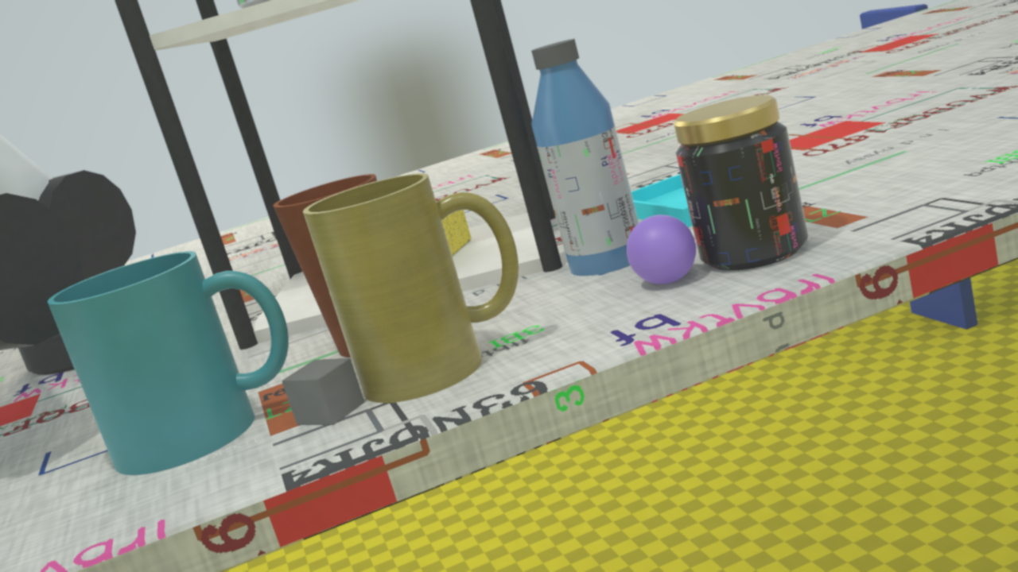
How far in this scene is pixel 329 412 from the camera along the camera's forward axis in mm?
564

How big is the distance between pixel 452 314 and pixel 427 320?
1.8 cm

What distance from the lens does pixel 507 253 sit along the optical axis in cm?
59.1

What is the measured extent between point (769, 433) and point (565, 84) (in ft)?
5.459

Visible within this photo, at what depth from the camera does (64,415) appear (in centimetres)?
73.2

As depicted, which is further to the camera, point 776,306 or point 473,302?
point 473,302

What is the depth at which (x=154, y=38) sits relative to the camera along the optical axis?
28.29 inches

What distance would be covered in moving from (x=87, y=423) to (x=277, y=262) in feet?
1.294

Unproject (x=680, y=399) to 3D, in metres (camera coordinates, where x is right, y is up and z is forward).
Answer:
(0.410, -0.271, 2.492)

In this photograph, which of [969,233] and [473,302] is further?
[473,302]

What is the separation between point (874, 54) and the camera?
134.6 cm

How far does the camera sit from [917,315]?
2.590 metres

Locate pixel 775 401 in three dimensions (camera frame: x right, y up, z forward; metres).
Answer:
(0.597, -0.260, 2.342)

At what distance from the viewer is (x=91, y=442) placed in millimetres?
653

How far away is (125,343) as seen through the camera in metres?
0.551

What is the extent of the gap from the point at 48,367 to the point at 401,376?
42.9 centimetres

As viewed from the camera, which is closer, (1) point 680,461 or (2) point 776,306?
(2) point 776,306
